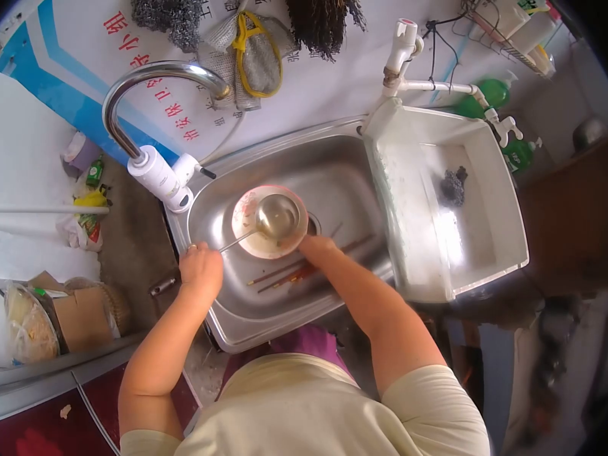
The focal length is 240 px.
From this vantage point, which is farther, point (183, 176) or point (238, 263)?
point (238, 263)

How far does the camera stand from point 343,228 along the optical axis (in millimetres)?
645

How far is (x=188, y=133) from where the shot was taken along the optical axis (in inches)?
14.73

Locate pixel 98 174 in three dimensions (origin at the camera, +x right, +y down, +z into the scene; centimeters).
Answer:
(-147.0, -42.2, 118.0)

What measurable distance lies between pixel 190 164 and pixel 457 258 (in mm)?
609

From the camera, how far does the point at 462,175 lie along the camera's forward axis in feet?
1.64

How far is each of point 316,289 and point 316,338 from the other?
129 mm

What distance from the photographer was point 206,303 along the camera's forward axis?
31.9 cm

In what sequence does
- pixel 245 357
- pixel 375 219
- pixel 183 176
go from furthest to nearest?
pixel 375 219 > pixel 245 357 > pixel 183 176

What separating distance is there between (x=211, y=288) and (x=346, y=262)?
0.765ft

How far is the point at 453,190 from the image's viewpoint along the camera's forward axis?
475mm

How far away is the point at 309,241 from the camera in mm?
515

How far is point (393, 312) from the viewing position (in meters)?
0.28

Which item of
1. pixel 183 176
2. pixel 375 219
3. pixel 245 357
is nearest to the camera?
pixel 183 176

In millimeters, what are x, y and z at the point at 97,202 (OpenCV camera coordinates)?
(-1325, -188, 1074)

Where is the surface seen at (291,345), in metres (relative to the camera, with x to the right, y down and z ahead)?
(-0.027, 0.281, 0.513)

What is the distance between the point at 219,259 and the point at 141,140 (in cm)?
25.6

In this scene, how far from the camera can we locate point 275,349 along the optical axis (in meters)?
0.51

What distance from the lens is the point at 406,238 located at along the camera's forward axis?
0.44 metres

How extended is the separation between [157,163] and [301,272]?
1.438ft

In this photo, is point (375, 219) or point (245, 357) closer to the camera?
point (245, 357)

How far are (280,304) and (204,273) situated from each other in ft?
0.76
